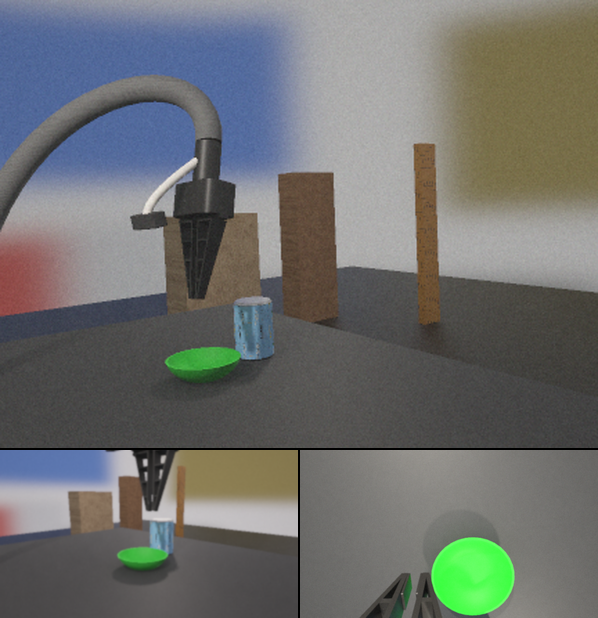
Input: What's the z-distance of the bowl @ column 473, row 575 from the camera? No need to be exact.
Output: 271 millimeters
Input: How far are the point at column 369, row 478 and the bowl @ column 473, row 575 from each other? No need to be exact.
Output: 242 millimeters
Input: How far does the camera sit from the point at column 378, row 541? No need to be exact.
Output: 273 millimeters
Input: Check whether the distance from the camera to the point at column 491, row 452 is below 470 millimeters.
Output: Yes
